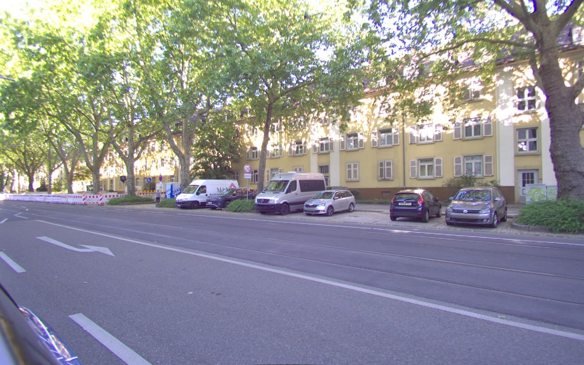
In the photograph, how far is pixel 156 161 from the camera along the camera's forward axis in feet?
174

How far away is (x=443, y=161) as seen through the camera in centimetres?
2486

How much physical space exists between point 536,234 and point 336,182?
2089 centimetres

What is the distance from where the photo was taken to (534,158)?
21122 millimetres

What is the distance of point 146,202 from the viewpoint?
34.5 metres

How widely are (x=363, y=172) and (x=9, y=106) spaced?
3728 cm

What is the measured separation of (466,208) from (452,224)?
43.3 inches

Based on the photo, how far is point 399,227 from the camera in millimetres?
12383

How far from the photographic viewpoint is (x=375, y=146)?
28518 mm

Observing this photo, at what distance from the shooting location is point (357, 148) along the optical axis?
98.1 feet

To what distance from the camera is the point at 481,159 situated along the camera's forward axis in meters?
23.4

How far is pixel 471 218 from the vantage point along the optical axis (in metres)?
11.7

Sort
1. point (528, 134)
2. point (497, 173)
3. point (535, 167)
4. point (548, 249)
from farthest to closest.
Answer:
point (528, 134) → point (497, 173) → point (535, 167) → point (548, 249)

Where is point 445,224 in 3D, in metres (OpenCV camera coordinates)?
(6.82, 1.80, 13.07)

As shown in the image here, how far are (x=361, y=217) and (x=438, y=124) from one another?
1342 cm

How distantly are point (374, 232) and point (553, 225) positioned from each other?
636 centimetres

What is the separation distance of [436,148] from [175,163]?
127ft

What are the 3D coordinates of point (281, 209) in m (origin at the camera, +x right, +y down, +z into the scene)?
(-0.36, 1.63, 17.97)

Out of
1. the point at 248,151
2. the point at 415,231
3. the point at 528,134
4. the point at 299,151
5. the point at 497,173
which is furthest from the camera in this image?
the point at 248,151

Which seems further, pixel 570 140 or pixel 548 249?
pixel 570 140

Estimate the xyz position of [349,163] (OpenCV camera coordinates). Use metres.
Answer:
(6.21, -1.72, 30.16)

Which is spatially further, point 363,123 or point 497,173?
point 363,123

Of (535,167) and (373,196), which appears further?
(373,196)
